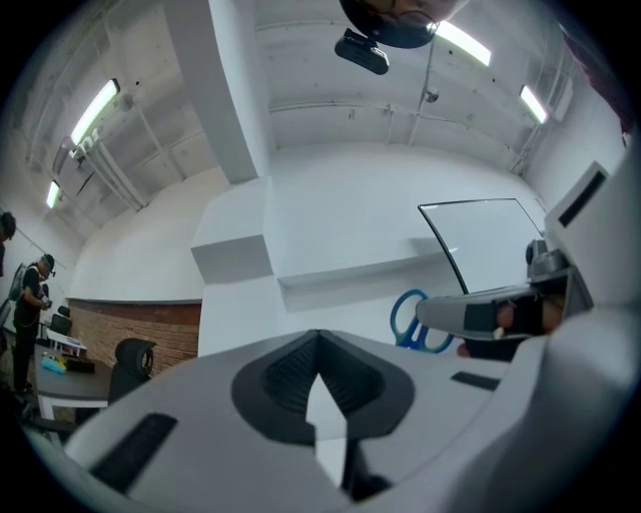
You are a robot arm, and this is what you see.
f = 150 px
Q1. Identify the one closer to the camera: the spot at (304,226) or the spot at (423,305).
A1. the spot at (423,305)

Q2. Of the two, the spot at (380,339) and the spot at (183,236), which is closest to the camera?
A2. the spot at (380,339)

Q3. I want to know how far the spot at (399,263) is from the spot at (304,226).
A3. 574 millimetres

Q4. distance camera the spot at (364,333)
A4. 711 millimetres

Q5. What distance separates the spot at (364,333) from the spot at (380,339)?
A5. 91 millimetres

